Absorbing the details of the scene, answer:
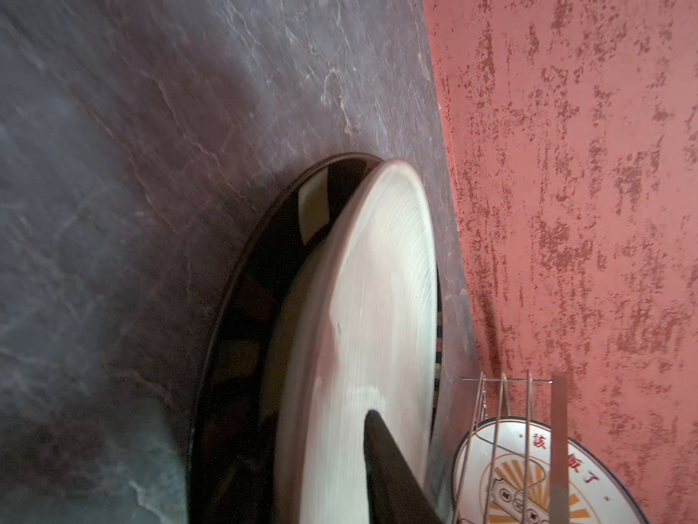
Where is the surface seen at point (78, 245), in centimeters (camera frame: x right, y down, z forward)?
(-7.5, -0.4, 7.5)

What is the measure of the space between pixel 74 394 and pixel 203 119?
0.302 feet

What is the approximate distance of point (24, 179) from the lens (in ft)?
0.22

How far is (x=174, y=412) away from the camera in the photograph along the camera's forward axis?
96mm

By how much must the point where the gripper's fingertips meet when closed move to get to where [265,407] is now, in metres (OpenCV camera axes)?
(-0.021, -0.003, 0.005)

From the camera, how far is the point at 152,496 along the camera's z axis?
91mm

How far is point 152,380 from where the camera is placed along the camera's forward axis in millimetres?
90

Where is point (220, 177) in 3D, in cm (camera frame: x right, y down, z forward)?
(-5.1, -3.1, 11.1)

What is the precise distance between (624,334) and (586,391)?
12.6cm

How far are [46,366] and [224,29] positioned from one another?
0.407ft

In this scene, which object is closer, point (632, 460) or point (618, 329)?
point (618, 329)

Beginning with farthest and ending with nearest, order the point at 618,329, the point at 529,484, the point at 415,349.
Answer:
the point at 618,329 > the point at 529,484 > the point at 415,349

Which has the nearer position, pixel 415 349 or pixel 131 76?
pixel 131 76

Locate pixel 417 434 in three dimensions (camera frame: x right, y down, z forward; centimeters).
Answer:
(4.8, 11.5, 21.5)

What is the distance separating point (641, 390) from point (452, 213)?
360 millimetres

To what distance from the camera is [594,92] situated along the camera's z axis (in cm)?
30.6

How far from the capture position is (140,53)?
3.43 inches

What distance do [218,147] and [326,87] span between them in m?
0.09

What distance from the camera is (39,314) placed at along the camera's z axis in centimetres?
6.8

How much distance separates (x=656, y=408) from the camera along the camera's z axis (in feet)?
1.49

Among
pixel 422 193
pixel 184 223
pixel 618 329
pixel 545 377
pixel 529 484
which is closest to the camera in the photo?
pixel 184 223

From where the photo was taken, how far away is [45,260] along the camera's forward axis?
0.07m

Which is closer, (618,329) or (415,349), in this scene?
(415,349)

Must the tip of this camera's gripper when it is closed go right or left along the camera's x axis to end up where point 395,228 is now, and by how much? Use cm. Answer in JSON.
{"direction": "right", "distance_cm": 3.6}

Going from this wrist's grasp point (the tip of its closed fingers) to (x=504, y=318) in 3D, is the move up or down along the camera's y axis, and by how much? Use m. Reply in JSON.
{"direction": "down", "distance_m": 0.034}

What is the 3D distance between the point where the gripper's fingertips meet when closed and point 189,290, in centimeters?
6.3

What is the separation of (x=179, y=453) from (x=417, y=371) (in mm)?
160
